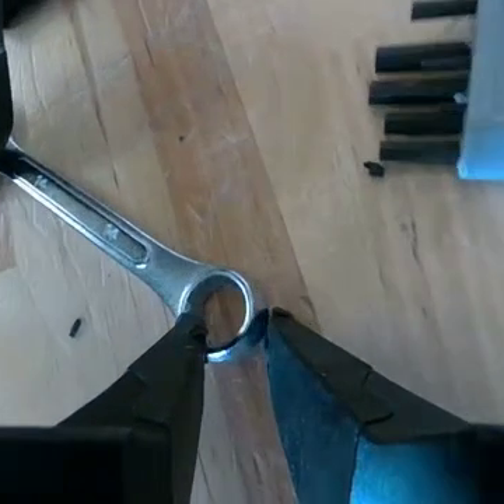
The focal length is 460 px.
Horizontally, the silver wrench at (116, 242) is offset from the gripper to the left.
Looking down the gripper's axis, the fingertips are behind the silver wrench at (116, 242) by 1.9 cm.
Looking through the wrist camera, the vertical separation between the gripper's forward line and the silver wrench at (116, 242) is 1.7 cm up.
